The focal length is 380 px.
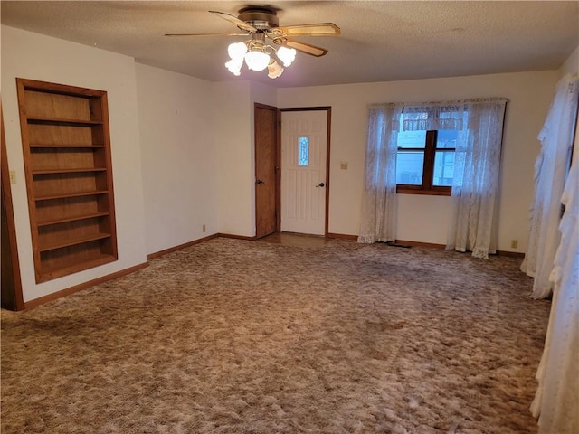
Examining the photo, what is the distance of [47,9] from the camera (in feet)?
9.03

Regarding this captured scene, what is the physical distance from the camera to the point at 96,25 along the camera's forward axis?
3.14 meters

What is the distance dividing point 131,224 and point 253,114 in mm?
2520

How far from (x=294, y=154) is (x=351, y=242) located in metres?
1.79

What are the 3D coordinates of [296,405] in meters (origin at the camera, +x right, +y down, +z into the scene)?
(0.04, 1.09, 2.21)

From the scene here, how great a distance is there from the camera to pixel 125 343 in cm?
289

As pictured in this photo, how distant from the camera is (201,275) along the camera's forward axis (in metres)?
4.42

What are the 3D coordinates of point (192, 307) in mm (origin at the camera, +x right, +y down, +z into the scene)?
(-901, 843, 3533)

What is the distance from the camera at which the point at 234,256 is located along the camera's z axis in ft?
17.0

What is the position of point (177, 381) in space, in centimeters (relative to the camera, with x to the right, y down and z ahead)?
(-71, 105, 244)

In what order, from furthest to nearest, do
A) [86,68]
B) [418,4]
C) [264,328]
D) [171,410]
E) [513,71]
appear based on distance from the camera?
[513,71] → [86,68] → [264,328] → [418,4] → [171,410]

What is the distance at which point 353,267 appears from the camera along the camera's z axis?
474cm

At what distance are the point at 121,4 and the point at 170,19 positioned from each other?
38 centimetres

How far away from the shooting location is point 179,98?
5262mm

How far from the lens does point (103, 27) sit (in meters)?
3.18

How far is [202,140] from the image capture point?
19.0ft

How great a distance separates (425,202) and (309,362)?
12.3ft

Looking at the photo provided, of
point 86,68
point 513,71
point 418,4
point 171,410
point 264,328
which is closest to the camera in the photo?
point 171,410

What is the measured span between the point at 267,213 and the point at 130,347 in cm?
385

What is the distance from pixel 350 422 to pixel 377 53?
3.39 m

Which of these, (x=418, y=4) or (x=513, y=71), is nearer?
(x=418, y=4)

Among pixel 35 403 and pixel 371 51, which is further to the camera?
pixel 371 51

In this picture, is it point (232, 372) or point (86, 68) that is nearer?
point (232, 372)
